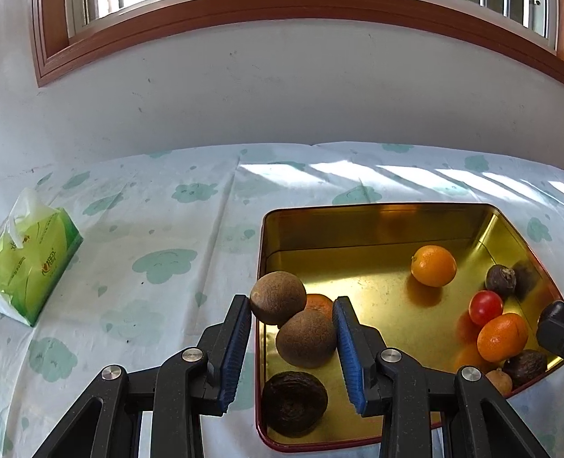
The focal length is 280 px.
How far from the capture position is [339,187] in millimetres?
337

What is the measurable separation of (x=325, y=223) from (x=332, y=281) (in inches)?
1.94

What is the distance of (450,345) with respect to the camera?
0.168m

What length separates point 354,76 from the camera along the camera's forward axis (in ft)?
1.550

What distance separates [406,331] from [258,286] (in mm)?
137

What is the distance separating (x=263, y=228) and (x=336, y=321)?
11.2 cm

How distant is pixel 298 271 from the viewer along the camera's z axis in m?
0.237

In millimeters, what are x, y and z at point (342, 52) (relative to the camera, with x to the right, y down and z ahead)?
(113, -342, 443)

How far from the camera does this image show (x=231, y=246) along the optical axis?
26.4 centimetres

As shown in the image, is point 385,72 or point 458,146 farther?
point 458,146

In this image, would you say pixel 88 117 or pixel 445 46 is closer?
pixel 445 46

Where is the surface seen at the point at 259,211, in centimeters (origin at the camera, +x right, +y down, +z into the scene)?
(-2.5, -2.0, 30.7)

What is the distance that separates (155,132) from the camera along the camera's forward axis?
22.16 inches

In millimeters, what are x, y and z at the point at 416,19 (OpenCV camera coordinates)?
(256, -407, 369)

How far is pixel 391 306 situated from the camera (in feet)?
0.665

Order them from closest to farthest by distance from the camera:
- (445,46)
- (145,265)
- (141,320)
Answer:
(141,320), (145,265), (445,46)

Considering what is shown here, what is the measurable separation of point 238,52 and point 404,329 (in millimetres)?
532

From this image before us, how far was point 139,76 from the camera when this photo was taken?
478 mm

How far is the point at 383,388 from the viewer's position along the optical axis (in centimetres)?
6.4

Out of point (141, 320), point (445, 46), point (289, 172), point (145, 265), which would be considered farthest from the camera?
point (445, 46)

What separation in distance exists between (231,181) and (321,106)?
28.6cm

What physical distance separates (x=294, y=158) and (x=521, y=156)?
2.156 ft
